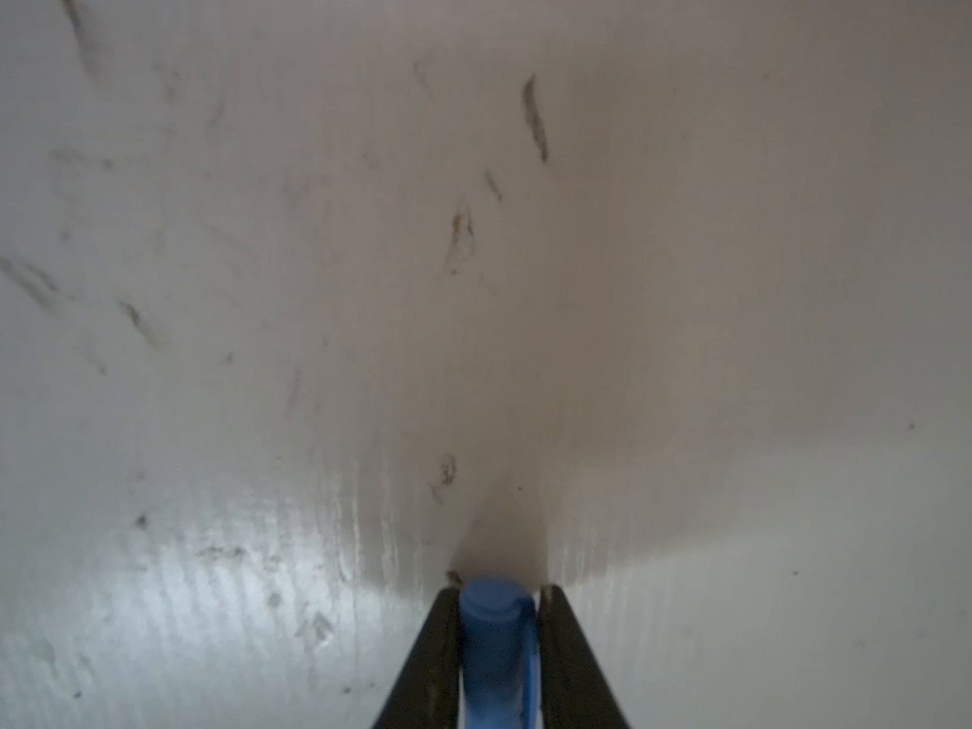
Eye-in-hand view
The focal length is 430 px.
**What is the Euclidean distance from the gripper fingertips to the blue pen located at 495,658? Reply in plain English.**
The Euclidean distance from the gripper fingertips to the blue pen located at 495,658 is 0.9 cm.

